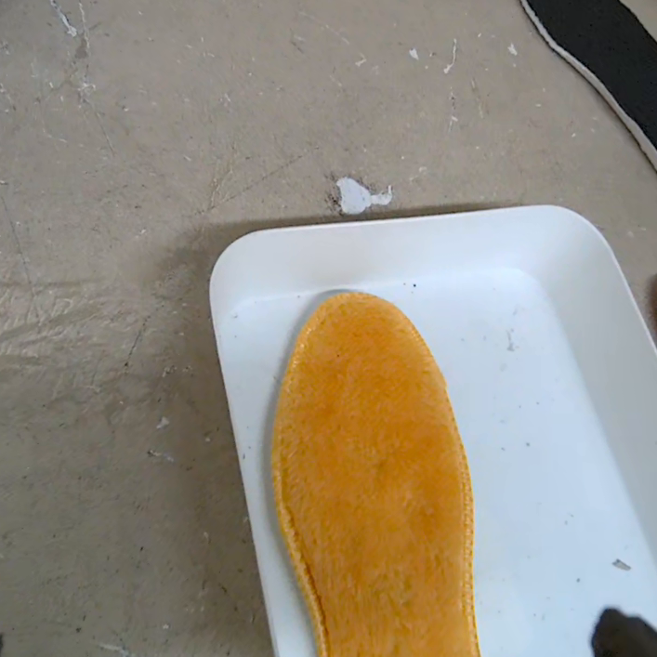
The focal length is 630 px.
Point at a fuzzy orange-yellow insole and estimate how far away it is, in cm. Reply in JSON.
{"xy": [367, 449], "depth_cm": 24.7}
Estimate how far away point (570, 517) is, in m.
0.268
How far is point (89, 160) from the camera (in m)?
0.288
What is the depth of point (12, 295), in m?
0.252
